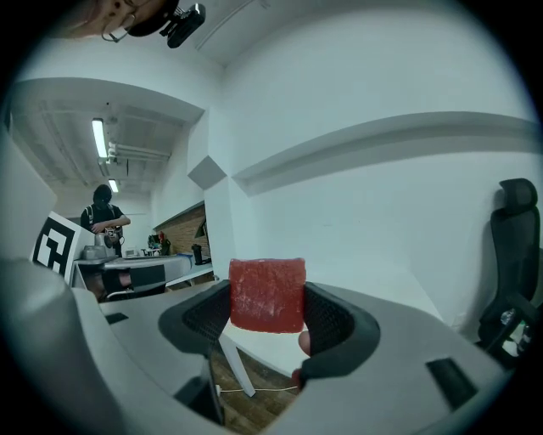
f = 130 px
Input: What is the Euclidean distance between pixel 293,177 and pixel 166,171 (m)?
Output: 2.966
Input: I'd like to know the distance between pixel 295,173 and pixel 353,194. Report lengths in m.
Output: 0.367
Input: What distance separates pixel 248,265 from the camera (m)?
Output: 0.096
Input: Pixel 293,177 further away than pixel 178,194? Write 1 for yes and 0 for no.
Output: 0
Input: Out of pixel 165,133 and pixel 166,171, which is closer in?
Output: pixel 165,133
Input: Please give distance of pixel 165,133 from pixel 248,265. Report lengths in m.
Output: 3.200
